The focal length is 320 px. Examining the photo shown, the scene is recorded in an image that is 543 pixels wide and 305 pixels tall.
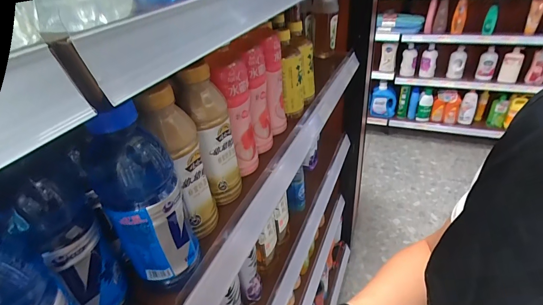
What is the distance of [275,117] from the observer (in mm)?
576

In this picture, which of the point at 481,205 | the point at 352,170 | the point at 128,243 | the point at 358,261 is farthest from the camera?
the point at 358,261

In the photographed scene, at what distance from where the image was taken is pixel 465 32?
1.585 m

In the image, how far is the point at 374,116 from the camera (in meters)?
2.076

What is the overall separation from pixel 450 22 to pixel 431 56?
183 mm

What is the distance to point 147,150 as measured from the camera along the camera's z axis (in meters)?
0.281

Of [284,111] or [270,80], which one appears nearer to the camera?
[270,80]

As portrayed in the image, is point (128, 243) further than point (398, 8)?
No

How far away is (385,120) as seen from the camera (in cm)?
205.6

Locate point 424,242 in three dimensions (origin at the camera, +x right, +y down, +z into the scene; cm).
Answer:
(18.9, 11.1, 39.0)

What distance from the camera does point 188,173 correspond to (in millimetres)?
355

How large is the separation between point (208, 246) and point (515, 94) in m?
1.942

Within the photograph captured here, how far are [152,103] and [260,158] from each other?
26.2 cm

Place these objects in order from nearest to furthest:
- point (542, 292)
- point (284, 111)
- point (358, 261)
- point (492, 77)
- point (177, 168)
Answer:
point (542, 292) → point (177, 168) → point (284, 111) → point (358, 261) → point (492, 77)

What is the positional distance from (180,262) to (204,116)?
169mm

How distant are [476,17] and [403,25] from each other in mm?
360

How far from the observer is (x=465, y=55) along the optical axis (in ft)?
5.487

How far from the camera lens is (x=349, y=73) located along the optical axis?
2.819 ft

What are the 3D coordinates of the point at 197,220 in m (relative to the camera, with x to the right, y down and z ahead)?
(-0.090, 0.084, 0.388)

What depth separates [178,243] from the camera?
0.322 metres

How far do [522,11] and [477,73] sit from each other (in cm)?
32.5

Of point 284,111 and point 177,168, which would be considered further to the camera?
point 284,111

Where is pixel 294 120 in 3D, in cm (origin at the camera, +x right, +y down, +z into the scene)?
(4.9, -6.8, 66.1)
